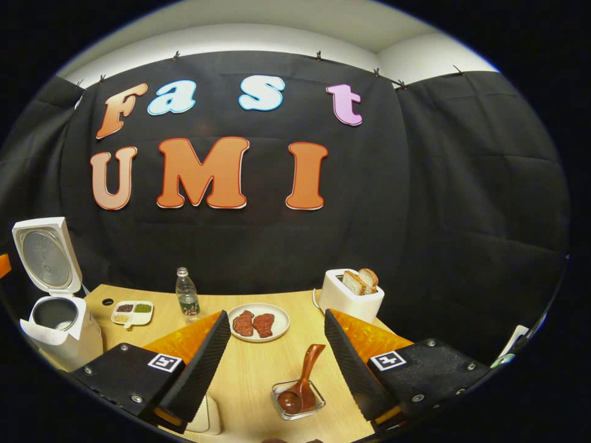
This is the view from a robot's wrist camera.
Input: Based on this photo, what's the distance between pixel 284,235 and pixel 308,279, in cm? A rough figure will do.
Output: Approximately 26 cm
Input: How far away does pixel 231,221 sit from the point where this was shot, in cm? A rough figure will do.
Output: Approximately 72 cm
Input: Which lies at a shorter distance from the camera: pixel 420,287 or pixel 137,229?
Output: Pixel 137,229
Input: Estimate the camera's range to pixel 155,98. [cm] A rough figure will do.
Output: Approximately 52 cm
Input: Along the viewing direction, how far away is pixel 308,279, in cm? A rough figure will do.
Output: Approximately 84 cm
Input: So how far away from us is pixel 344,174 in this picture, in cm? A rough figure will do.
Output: Approximately 80 cm
